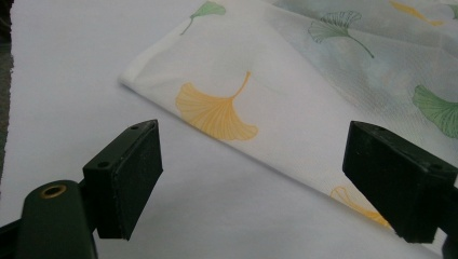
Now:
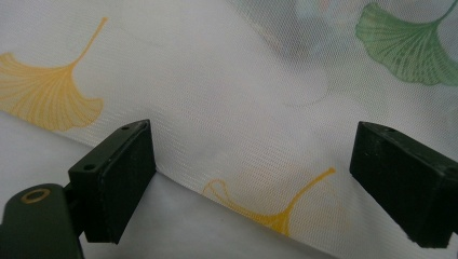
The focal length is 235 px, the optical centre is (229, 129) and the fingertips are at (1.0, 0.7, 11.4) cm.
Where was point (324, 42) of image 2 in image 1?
[391, 105]
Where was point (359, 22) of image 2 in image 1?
[413, 95]
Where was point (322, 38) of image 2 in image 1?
[389, 102]
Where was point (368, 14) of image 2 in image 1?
[419, 91]
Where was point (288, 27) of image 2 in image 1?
[364, 92]
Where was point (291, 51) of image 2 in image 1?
[368, 107]
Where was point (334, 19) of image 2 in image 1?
[394, 92]
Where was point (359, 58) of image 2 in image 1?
[418, 118]
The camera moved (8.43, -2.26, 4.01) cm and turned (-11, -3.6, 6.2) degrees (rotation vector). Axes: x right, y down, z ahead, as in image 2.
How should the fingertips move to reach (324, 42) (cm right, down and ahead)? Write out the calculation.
In image 1: (391, 105)
Lens distortion: small
With the camera's turn undone = (391, 105) rotated by (11, 3.6, -6.2) degrees = (416, 35)
Parallax in x = 416 - 324 = 92 px
Pixels from centre = 416 - 229 = 187 px
Depth = (focal length * move right - pixels from centre * move ahead) / parallax = (235 * 8.43 - 187 * 4.01) / 92 = (1981.05 - 749.87) / 92 = 1231.18 / 92 = 13.4 cm
Right of the camera = (x - centre x) * depth / focal length = (324 - 229) * 13.4 / 235 = 5.4 cm
Down from the camera = (y - centre y) * depth / focal length = (42 - 129) * 13.4 / 235 = -5.0 cm
Offset = (right, down, depth) - fingertips = (5.4, -5.0, 13.4) - (1.0, 0.7, 11.4) = (4.4, -5.7, 2.0) cm
If I closed now, would that point be between the fingertips? no
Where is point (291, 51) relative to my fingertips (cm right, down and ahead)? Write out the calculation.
In image 1: (368, 107)
Lens distortion: small
With the camera's turn undone = (368, 107) rotated by (11, 3.6, -6.2) degrees = (390, 41)
Parallax in x = 390 - 291 = 99 px
Pixels from centre = 390 - 229 = 161 px
Depth = (focal length * move right - pixels from centre * move ahead) / parallax = (235 * 8.43 - 161 * 4.01) / 99 = (1981.05 - 645.61) / 99 = 1335.44 / 99 = 13.5 cm
Right of the camera = (x - centre x) * depth / focal length = (291 - 229) * 13.5 / 235 = 3.6 cm
Down from the camera = (y - centre y) * depth / focal length = (51 - 129) * 13.5 / 235 = -4.5 cm
Offset = (right, down, depth) - fingertips = (3.6, -4.5, 13.5) - (1.0, 0.7, 11.4) = (2.6, -5.2, 2.1) cm
If I closed now, would that point be between the fingertips? no
